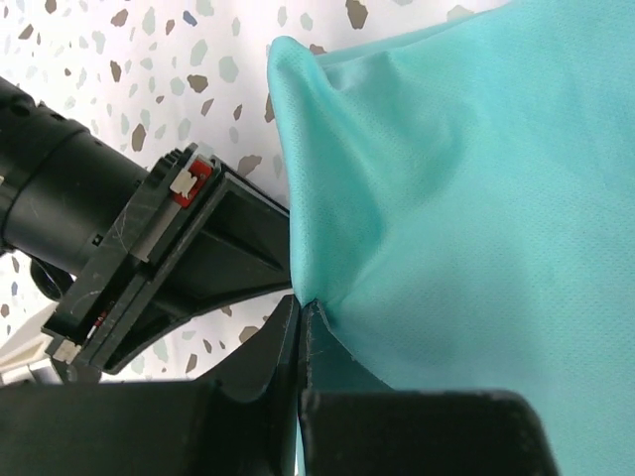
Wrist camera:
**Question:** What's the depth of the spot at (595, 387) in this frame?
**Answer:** 15.5cm

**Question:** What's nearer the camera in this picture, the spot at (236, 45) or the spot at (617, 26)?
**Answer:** The spot at (617, 26)

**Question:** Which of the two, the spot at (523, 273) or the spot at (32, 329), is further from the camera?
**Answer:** The spot at (32, 329)

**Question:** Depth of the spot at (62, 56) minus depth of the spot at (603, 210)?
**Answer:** 18.8cm

